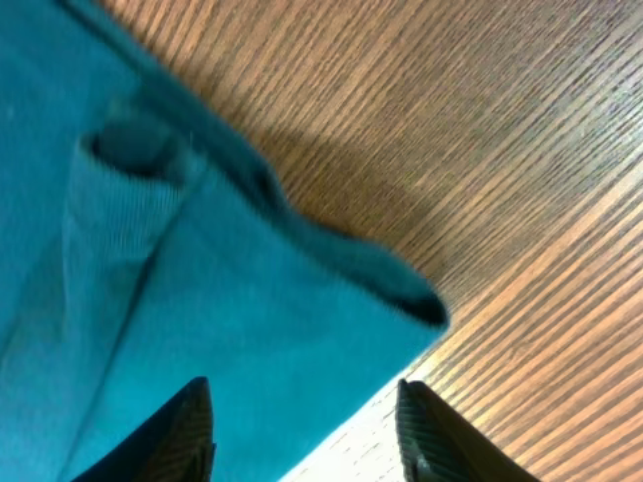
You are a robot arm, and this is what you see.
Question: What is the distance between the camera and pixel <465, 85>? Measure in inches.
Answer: 4.8 inches

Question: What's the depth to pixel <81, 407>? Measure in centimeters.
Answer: 17.9 centimeters

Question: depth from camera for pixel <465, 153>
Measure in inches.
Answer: 5.1 inches

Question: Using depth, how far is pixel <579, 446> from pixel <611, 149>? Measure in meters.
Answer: 0.116 meters

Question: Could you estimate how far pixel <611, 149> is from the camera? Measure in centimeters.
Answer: 12.5 centimeters

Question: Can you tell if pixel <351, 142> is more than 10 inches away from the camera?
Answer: nope

